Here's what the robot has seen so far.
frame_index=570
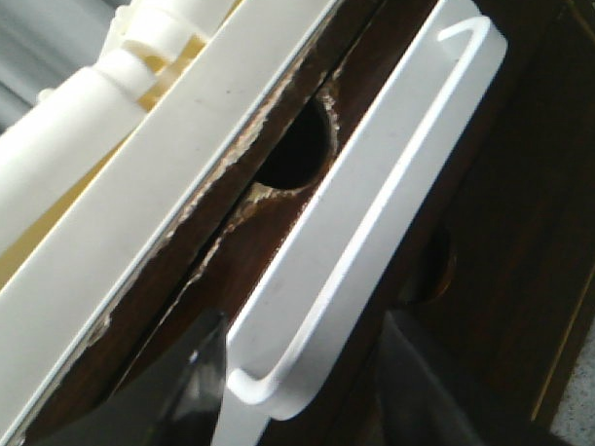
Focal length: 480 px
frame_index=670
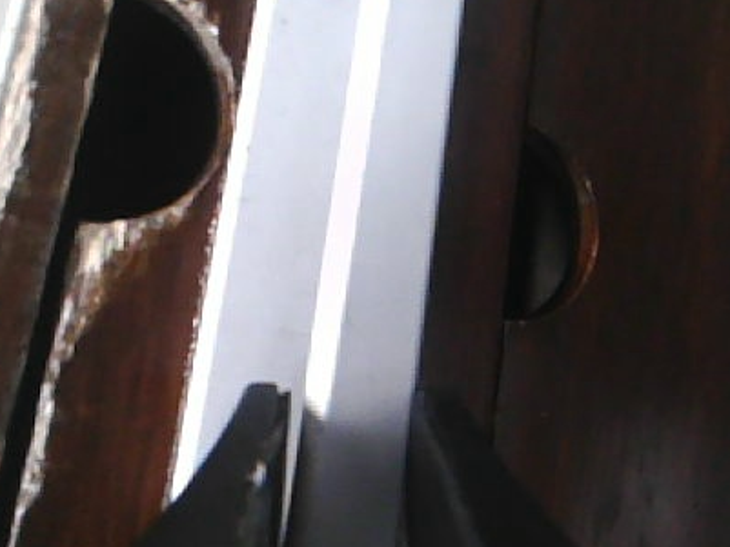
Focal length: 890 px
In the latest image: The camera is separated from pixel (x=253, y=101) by 0.146 metres.
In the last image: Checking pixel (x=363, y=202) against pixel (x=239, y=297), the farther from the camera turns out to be pixel (x=239, y=297).
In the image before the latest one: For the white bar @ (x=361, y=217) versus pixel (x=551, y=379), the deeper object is pixel (x=551, y=379).
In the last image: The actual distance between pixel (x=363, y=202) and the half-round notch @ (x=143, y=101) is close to 0.062 metres.
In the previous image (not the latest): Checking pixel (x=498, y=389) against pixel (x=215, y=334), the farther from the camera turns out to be pixel (x=498, y=389).
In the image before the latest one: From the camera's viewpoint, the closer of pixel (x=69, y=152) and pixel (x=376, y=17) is pixel (x=69, y=152).
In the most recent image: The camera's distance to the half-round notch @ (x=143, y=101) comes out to 0.148 metres.
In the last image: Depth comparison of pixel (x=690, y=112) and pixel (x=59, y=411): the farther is pixel (x=690, y=112).
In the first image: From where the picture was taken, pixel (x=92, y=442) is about 0.064 metres away.
